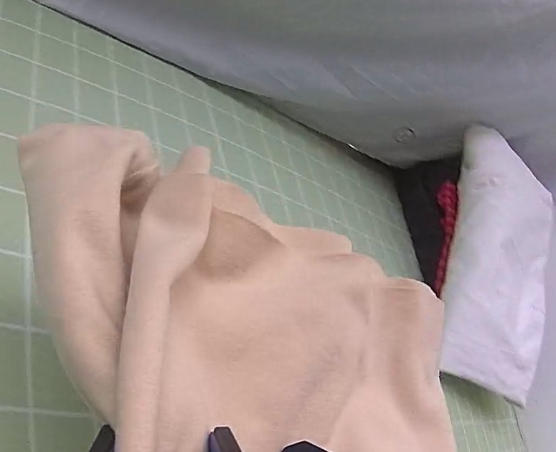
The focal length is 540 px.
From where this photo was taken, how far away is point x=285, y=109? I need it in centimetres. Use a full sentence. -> Along the camera's viewing axis, point x=285, y=109 is 64.6 centimetres out.
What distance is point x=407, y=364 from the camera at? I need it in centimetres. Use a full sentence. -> The range from the camera to point x=407, y=364 is 20.9 centimetres.
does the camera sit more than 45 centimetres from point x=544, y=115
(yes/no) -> Yes.
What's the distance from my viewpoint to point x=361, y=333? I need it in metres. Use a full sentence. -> The z-distance from the camera to point x=361, y=333 is 0.202 metres.
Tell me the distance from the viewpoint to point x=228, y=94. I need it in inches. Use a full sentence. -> The distance between the lens and point x=228, y=94 is 23.6 inches.
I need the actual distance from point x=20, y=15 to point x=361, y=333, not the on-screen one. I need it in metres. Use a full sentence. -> The distance of point x=20, y=15 from point x=361, y=333 is about 0.409 metres.
